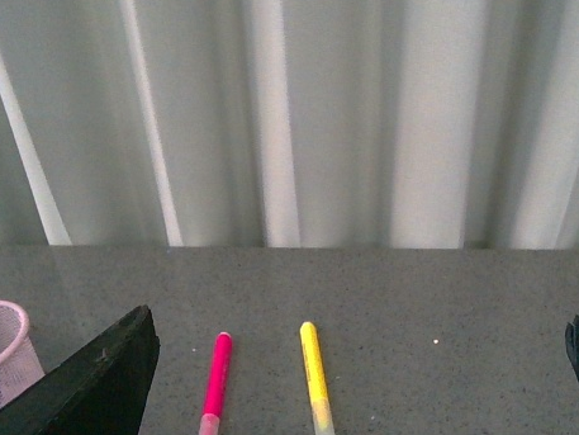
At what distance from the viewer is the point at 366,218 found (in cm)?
66.9

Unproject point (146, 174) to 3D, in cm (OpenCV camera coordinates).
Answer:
(-18.5, -5.6, 66.2)

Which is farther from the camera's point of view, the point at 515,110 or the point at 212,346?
the point at 515,110

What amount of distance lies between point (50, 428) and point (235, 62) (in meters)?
0.552

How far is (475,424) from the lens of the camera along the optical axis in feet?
1.328

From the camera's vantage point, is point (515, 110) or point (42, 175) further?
point (42, 175)

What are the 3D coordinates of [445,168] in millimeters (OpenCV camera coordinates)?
(179, -57, 570)

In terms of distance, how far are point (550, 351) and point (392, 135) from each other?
287mm

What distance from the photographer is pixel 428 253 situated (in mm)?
620

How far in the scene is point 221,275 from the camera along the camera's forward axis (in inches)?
23.78

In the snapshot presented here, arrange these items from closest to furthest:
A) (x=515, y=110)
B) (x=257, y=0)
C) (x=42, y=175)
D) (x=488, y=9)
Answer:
(x=488, y=9), (x=257, y=0), (x=515, y=110), (x=42, y=175)

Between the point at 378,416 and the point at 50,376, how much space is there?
0.384 m

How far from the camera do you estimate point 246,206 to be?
678 millimetres

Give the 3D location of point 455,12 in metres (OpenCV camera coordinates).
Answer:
(0.161, -0.200, 0.478)

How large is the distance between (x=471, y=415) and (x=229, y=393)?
0.207 meters

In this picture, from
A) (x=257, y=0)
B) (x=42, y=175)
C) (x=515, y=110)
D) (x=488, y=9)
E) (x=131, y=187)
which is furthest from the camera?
(x=131, y=187)

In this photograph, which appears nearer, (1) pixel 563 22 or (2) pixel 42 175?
(1) pixel 563 22

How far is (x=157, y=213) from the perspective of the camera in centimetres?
68.4

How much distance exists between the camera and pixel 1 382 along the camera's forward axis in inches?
14.63

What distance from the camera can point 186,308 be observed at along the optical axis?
1.821ft

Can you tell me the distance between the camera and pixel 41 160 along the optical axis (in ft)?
1.982

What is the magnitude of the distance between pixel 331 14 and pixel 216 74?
151 mm

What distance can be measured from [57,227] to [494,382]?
54.8cm
